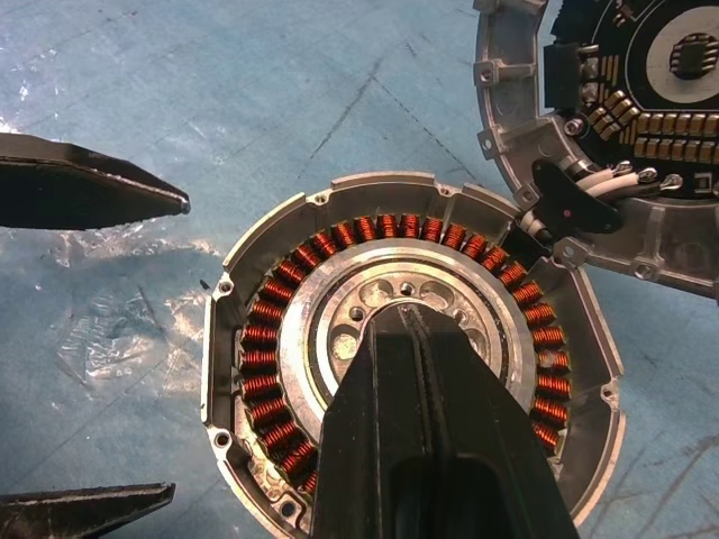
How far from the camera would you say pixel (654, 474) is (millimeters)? approx. 126 millimeters
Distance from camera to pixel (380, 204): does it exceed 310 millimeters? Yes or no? no
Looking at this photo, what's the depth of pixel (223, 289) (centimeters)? approx. 10.8 centimeters
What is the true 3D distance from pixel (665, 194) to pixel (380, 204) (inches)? approx. 2.6 inches
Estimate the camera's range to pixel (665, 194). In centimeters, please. approx. 9.5 centimeters
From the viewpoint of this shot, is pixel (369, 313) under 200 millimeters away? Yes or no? yes
